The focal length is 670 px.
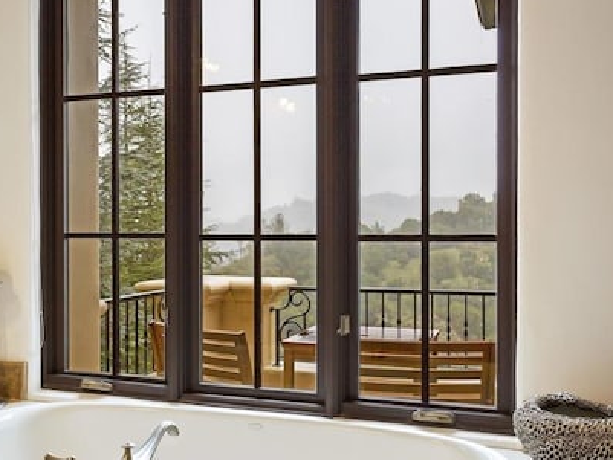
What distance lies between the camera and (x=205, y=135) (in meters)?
2.17

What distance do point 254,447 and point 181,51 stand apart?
1260mm

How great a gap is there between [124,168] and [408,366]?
1.13 m

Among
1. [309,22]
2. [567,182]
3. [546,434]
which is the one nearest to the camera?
[546,434]

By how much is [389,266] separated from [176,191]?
72 centimetres

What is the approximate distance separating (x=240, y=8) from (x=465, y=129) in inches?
31.7

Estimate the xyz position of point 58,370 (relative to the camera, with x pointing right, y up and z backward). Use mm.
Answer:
(-881, -501, -2289)

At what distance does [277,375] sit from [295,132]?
78 cm

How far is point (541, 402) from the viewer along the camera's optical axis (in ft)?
5.18

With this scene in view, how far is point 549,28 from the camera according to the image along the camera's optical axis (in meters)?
1.77

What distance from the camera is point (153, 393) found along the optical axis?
2138 millimetres

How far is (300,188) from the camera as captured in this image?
2080mm

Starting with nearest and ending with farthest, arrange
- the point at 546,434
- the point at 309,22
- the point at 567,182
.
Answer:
the point at 546,434
the point at 567,182
the point at 309,22

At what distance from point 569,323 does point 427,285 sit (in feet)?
1.26

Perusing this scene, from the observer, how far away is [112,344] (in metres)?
2.27

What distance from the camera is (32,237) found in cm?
221

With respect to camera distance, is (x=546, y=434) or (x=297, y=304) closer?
(x=546, y=434)

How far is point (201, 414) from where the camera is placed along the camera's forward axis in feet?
6.31

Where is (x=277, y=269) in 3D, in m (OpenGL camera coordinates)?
(-0.09, -0.13, -2.10)

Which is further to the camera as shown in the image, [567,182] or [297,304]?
[297,304]

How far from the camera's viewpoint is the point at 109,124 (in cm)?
226

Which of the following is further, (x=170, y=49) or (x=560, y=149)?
(x=170, y=49)

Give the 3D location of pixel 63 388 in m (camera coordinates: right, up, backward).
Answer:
(-0.84, -0.55, -2.23)
